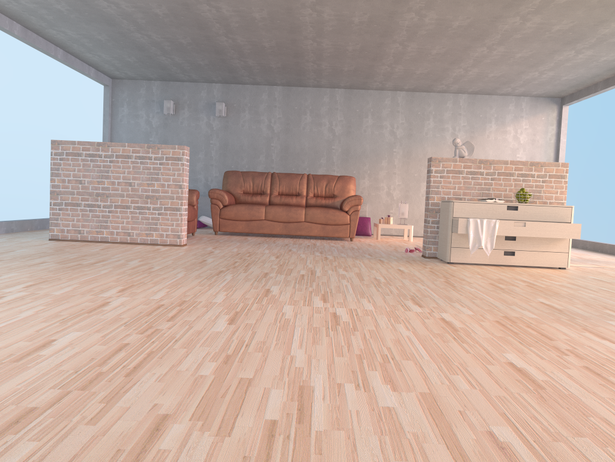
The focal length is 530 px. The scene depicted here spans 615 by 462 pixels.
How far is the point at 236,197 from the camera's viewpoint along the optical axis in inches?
320

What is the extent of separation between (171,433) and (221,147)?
8.27 meters

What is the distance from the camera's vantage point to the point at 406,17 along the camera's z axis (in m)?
5.47

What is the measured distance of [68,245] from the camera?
5.20 m

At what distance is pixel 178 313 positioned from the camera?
2.47 meters

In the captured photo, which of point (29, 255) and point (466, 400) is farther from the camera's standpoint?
point (29, 255)

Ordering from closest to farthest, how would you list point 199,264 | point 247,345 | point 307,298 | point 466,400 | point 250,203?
point 466,400
point 247,345
point 307,298
point 199,264
point 250,203

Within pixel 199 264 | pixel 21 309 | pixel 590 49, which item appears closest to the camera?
pixel 21 309

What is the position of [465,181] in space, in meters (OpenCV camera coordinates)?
(1.63, -0.51, 5.52)

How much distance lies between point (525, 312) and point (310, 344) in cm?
143

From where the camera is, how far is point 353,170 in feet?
30.1

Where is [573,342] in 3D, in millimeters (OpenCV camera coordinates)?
(1126, 471, 2252)

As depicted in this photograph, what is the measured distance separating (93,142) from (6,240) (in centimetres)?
133

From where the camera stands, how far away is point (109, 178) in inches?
220

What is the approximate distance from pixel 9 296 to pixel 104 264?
51.5 inches

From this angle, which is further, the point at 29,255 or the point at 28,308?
the point at 29,255

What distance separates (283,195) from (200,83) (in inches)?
105

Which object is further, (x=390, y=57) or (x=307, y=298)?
(x=390, y=57)

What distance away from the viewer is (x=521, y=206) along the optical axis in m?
5.07

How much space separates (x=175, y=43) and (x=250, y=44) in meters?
0.97

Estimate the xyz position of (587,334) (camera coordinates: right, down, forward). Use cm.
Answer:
(127, 47, 242)

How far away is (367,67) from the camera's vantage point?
7554 mm

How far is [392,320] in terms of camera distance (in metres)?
2.52
